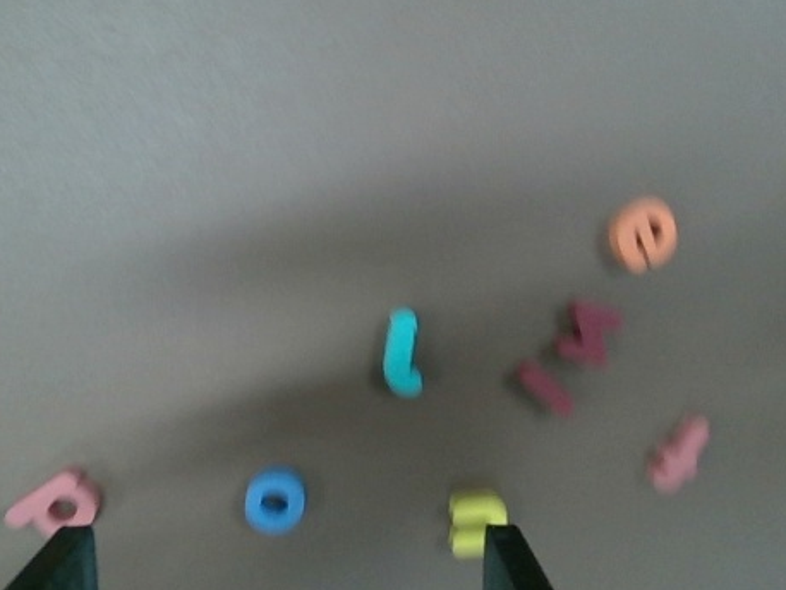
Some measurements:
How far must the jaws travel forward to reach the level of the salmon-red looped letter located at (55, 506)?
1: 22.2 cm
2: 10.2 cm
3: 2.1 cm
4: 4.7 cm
2: 10.2 cm
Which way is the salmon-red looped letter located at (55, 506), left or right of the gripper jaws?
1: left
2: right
1: left
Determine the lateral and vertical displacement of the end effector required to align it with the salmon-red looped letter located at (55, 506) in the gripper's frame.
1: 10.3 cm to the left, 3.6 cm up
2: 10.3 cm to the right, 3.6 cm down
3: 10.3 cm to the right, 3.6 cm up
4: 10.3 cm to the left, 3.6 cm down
4: 10.3 cm to the left, 3.6 cm down
